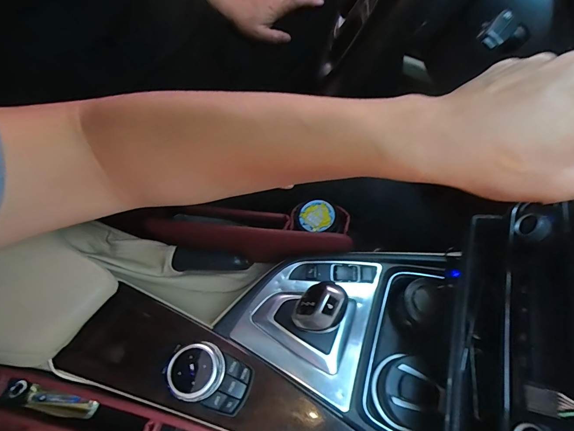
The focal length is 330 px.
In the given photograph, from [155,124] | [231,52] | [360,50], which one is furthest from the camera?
[231,52]

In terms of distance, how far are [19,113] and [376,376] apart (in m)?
0.42

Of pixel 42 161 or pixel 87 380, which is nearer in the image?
pixel 42 161

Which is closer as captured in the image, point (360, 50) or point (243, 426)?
point (360, 50)

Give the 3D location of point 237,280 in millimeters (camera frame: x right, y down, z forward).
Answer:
(-76, 102, 524)

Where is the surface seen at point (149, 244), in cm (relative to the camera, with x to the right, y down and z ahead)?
(-20.0, 4.3, 50.7)

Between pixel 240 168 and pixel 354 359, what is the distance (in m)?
0.29

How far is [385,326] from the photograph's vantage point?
42.7 centimetres

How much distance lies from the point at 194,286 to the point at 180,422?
7.53 inches

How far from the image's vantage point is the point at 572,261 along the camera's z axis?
0.23 metres

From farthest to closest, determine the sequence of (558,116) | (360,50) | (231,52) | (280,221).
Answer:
(231,52)
(280,221)
(360,50)
(558,116)

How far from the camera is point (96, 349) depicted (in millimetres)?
419

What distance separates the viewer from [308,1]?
2.028 ft

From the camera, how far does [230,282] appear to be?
52.4cm

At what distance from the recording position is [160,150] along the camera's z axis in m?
0.22

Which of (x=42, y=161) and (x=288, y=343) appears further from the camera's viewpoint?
(x=288, y=343)

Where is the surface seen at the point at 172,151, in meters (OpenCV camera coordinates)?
(-0.074, -0.042, 0.221)

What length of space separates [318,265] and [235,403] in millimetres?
193

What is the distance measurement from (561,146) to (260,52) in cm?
60.0

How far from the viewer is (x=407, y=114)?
181 millimetres

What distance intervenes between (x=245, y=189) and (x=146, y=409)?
30.2 cm

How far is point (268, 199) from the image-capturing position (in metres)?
0.51

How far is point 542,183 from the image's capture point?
161mm
